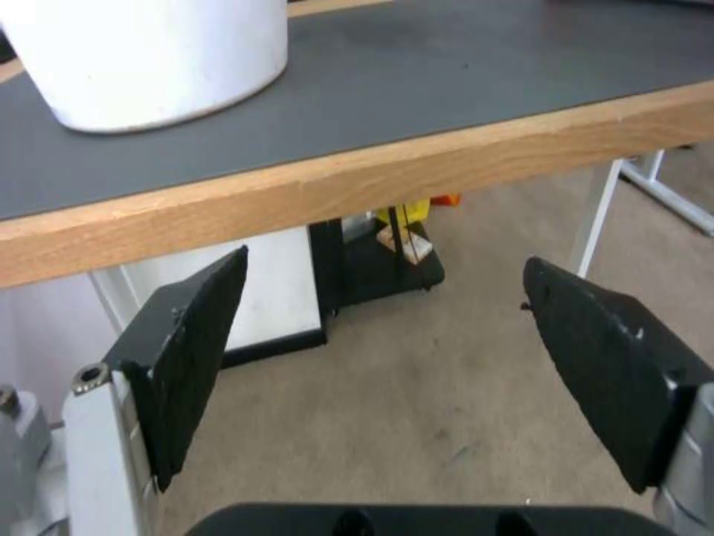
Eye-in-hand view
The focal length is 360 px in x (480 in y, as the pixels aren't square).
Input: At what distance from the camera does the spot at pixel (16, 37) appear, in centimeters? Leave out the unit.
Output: 23.1
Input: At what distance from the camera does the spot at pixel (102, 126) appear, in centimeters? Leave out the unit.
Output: 25.3
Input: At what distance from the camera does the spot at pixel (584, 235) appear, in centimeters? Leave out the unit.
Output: 105.7
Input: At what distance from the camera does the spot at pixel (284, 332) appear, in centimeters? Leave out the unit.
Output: 115.6
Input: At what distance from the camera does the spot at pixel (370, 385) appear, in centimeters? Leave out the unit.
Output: 103.8
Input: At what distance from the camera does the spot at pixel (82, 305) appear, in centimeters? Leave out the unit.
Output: 88.5
